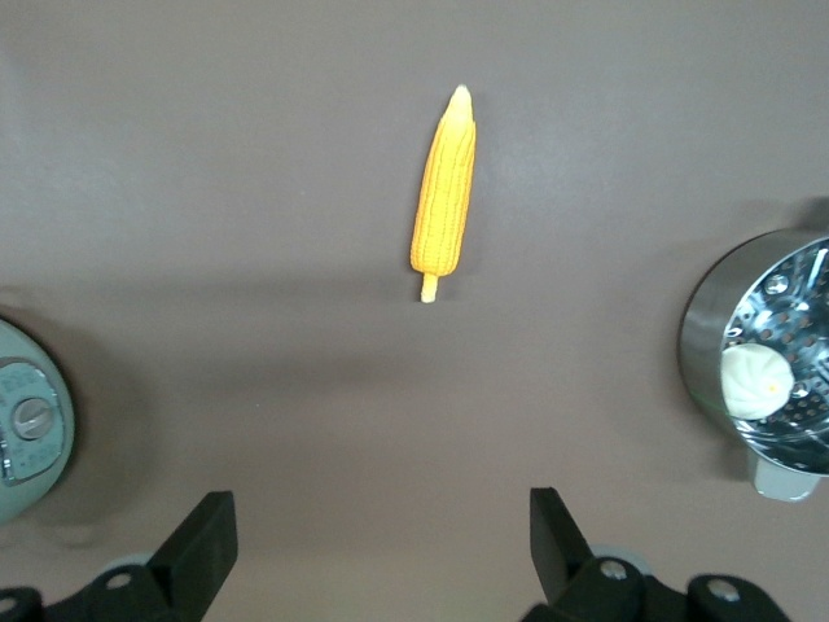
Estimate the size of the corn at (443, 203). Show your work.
Real span ≈ 21.4 cm
Edges: (426, 302), (464, 85)
Span in pixels = sqrt((464 - 426)^2 + (302 - 85)^2) = 220 px
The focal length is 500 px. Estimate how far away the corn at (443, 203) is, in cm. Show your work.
Depth = focal length * real span / span in pixels = 500 * 21.4 / 220 = 48.6 cm
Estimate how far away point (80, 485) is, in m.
0.589
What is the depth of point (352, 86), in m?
0.494
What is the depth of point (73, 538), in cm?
60.4
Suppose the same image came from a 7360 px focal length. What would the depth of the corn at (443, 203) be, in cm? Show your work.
Depth = focal length * real span / span in pixels = 7360 * 21.4 / 220 = 715.9 cm
